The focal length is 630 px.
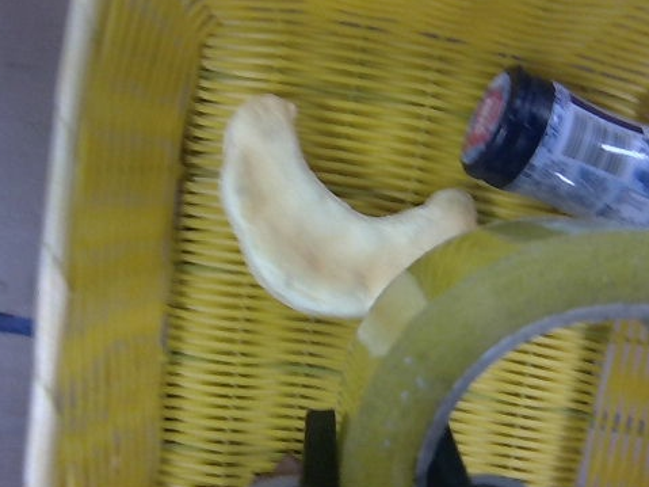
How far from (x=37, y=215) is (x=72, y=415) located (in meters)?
0.096

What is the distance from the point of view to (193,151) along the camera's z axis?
0.281 metres

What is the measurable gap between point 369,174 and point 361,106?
0.030 meters

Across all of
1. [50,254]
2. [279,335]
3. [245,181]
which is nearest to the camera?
[50,254]

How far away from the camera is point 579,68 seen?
10.86 inches

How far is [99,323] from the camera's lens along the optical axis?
25.0 cm

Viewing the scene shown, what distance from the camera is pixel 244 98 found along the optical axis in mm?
274

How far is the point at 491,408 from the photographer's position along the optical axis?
309 mm

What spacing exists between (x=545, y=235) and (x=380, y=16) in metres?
0.164

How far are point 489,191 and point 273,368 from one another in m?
0.131

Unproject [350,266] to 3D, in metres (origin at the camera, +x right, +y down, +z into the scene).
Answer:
(0.010, 0.009, 0.254)

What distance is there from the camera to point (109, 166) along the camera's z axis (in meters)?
0.238

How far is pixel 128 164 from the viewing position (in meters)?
0.247

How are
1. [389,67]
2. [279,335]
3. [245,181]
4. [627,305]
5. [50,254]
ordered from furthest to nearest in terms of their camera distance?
[279,335] → [389,67] → [245,181] → [50,254] → [627,305]

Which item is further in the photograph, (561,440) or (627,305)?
(561,440)

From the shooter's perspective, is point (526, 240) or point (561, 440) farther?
point (561, 440)

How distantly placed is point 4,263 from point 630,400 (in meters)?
0.297

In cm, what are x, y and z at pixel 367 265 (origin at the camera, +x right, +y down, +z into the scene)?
(1.8, 0.9, 25.6)

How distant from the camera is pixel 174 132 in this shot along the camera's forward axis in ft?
0.883

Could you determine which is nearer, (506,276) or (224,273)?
(506,276)

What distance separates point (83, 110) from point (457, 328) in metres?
0.160

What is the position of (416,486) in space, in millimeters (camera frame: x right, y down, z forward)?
(19, 49, 128)

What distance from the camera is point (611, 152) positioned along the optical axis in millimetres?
241
